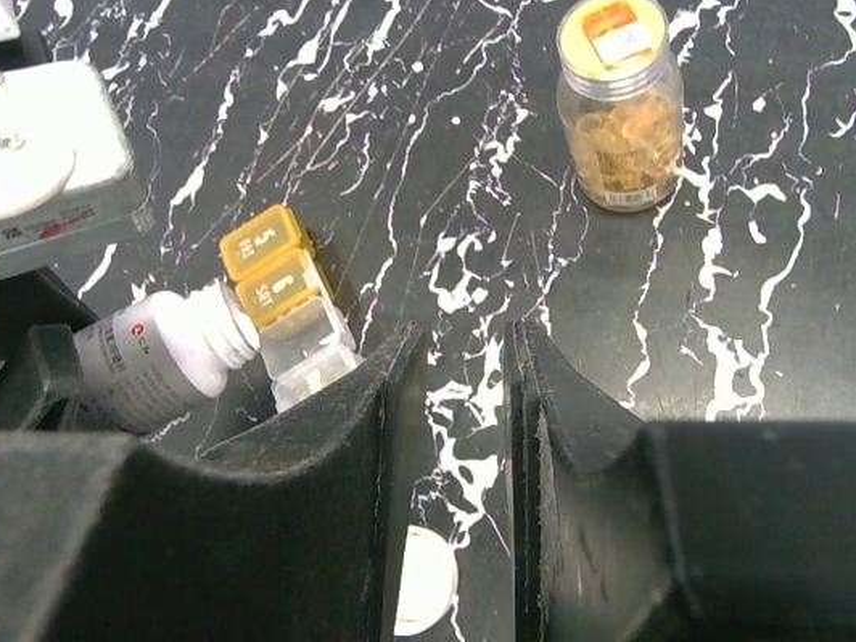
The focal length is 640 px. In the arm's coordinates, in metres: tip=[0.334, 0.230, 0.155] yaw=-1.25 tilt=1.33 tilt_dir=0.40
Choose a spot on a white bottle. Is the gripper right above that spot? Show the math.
White bottle: at (155, 359)
Going straight down, the gripper lands at: (568, 430)
Gap right in the image ≈ -0.145 m
Gap up in the image ≈ 0.021 m
Image right, in the arm's axes = (cos(yaw), sin(yaw)) = (cos(-1.25), sin(-1.25)) = (0.315, -0.949)
Image up, in the arm's axes = (-sin(yaw), cos(yaw)) = (0.949, 0.315)
Move = gap right * image right + gap up * image up = -0.145 * (0.315, -0.949) + 0.021 * (0.949, 0.315) = (-0.026, 0.144) m
New position = tip + move = (0.334, 0.230) + (-0.026, 0.144) = (0.308, 0.374) m
Length of the move = sqrt((-0.026)^2 + 0.144^2) = 0.146 m
Lined up (within 0.02 m)? 0.146 >= 0.02, so no
